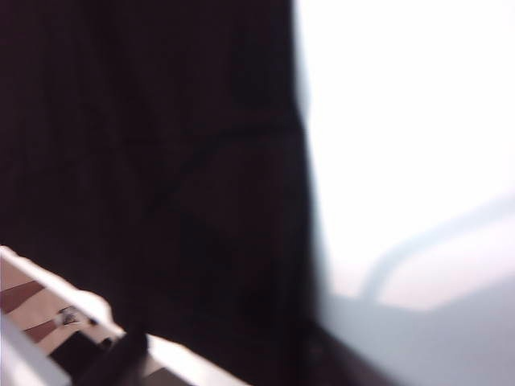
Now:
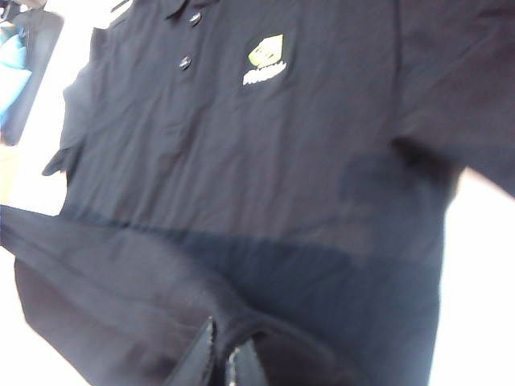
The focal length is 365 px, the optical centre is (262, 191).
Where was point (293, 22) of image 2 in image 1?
out of view
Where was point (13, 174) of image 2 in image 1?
out of view
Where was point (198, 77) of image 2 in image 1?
out of view
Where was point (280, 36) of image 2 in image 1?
out of view
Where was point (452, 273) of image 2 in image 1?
out of view
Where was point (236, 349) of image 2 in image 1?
on the gripper
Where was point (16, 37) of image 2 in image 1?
out of view
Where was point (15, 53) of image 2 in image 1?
out of view
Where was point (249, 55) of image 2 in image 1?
out of view
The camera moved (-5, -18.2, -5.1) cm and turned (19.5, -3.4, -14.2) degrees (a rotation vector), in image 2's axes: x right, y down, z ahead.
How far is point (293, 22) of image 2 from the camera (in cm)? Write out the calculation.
Match in image 1: out of view, so can't triangulate
Depth: about 28.0 cm
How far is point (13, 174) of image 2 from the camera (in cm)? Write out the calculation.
Match in image 1: out of view, so can't triangulate
Depth: about 73.1 cm
